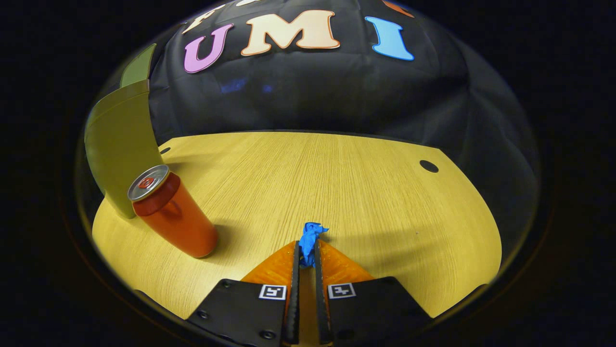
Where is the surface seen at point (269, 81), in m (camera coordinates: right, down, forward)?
(-0.111, -0.424, 0.426)

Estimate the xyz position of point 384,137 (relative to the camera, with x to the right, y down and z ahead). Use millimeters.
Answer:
(317, -222, 512)

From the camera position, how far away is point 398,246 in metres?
0.15

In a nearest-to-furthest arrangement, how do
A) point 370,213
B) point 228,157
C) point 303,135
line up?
point 370,213
point 228,157
point 303,135

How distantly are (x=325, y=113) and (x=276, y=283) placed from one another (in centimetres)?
55.7

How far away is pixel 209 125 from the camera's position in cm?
56.3

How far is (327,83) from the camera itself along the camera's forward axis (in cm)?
41.0

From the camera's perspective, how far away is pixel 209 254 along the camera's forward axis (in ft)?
0.48

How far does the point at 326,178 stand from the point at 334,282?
19.5 cm

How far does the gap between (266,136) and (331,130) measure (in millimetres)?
245

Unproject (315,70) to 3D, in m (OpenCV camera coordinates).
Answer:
(0.047, -0.444, 0.381)

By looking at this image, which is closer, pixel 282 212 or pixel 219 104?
pixel 282 212

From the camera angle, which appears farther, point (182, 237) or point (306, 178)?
point (306, 178)

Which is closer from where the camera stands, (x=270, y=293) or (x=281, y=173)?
(x=270, y=293)

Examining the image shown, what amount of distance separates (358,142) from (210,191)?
1.178 feet

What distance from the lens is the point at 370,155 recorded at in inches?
12.53

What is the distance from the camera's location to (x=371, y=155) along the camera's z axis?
1.044ft

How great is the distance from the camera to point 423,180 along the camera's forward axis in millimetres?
244

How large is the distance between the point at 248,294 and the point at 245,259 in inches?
3.67

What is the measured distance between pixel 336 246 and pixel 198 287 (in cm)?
16.8

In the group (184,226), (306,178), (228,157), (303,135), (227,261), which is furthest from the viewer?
(303,135)

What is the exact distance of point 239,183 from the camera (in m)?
0.25

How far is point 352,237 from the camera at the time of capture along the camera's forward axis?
0.16 metres
